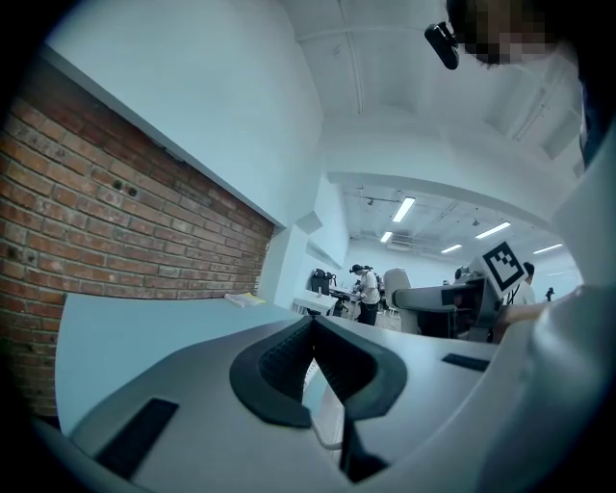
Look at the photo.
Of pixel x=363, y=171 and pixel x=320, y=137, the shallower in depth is pixel x=363, y=171.
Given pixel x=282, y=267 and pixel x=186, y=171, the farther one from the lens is pixel x=282, y=267.
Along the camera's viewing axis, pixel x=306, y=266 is 2.38m out.
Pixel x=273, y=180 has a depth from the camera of 1.02m.
